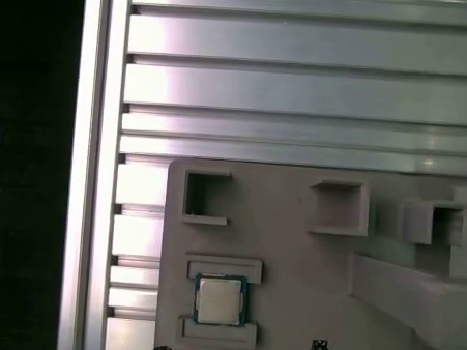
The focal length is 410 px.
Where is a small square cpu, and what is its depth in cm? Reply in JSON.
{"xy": [221, 295], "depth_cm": 29.5}
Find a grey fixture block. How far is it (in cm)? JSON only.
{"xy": [453, 314], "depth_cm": 16.9}
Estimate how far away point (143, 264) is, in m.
0.32
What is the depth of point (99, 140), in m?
0.32
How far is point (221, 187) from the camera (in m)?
0.31
